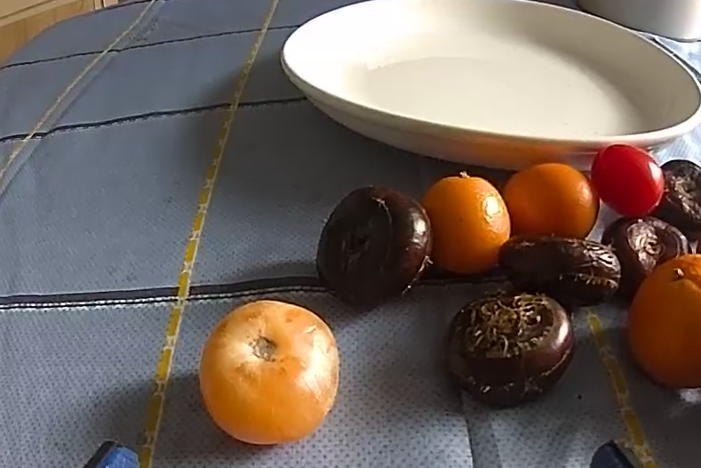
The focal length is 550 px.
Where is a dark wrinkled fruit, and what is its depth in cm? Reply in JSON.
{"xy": [511, 345], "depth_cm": 15.9}
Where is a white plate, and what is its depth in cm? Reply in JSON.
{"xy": [476, 80], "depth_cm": 33.1}
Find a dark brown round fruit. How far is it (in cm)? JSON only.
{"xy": [580, 273], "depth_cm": 17.2}
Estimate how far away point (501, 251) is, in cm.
19.1
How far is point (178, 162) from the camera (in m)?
0.285
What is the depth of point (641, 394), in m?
0.167
